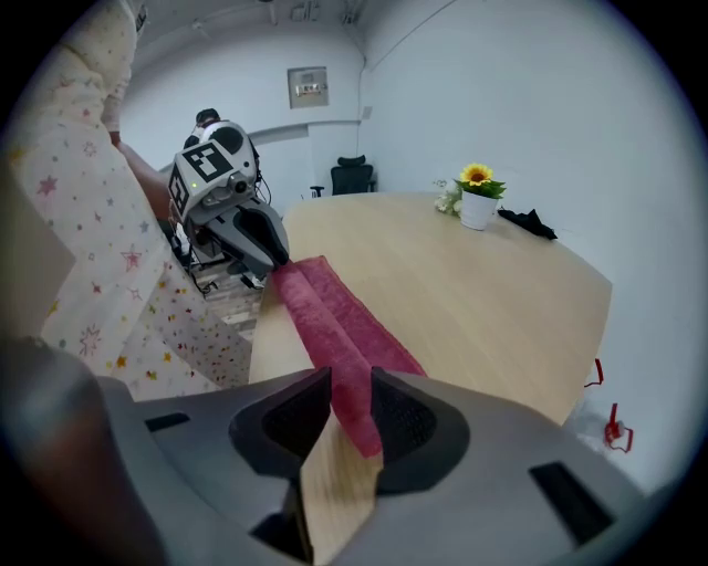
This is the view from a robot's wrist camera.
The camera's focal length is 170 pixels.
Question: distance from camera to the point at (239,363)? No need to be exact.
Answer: Approximately 0.25 metres

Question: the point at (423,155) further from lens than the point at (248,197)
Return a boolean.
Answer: True

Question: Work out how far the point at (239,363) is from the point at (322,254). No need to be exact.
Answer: Approximately 0.25 metres

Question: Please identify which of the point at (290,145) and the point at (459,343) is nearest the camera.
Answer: The point at (459,343)

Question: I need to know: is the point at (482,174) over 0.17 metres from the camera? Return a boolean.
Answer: True

